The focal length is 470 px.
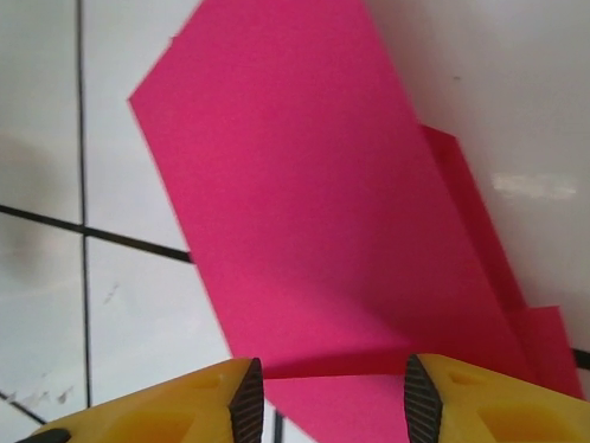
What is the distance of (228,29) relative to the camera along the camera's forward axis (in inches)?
4.48

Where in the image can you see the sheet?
(302, 204)

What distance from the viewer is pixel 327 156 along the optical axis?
103mm

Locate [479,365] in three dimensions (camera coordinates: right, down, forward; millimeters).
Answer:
(35, 27, 87)

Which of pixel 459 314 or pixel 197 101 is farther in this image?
pixel 197 101

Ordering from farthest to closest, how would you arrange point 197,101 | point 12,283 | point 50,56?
point 12,283 > point 50,56 > point 197,101

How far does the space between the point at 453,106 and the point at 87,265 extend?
158 mm

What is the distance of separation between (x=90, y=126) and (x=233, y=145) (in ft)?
0.28

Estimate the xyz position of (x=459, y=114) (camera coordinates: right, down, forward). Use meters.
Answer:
(0.037, -0.024, 0.103)

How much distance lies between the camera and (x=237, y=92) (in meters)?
0.12

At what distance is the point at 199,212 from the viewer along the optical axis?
14.2 cm

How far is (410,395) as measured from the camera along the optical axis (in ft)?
0.29

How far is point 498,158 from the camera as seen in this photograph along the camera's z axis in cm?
10.0

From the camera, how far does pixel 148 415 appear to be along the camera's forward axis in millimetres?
72

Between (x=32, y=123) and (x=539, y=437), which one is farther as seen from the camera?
(x=32, y=123)

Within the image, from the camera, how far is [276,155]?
0.376 feet

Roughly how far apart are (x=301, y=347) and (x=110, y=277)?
9.9cm
